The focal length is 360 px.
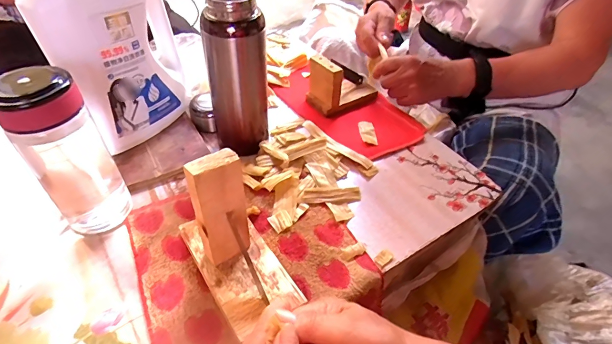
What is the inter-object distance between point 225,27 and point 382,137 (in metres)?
0.273

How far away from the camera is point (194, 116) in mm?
534

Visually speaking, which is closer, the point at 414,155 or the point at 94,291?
the point at 94,291

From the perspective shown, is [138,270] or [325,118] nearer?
[138,270]

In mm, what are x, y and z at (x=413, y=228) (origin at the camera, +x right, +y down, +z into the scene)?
(130, 69, 436)

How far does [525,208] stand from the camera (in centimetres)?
54.3

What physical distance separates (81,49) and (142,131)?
0.415 feet

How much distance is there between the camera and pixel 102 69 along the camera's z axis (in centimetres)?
40.2

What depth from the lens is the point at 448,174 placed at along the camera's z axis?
0.504 meters

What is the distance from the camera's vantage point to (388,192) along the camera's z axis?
1.555 feet

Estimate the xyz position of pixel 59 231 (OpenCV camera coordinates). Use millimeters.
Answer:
(-275, 66, 403)

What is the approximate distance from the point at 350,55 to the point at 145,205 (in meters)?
0.583

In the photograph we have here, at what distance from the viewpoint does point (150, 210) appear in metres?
0.429

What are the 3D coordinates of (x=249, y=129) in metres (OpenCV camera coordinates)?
(-0.077, -0.057, 0.490)

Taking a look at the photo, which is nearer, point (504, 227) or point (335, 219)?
point (335, 219)

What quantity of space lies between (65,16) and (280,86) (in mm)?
336

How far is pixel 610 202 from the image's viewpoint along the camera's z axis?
1.114 m

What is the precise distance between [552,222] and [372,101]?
13.53 inches

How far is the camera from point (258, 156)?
0.490 m

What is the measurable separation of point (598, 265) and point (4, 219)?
1.252 meters

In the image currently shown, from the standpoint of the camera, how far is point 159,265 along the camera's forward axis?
1.241 feet

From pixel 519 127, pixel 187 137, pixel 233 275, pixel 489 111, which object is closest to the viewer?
pixel 233 275

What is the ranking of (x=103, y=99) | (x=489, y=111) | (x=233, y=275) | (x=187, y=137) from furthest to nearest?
(x=489, y=111) → (x=187, y=137) → (x=103, y=99) → (x=233, y=275)
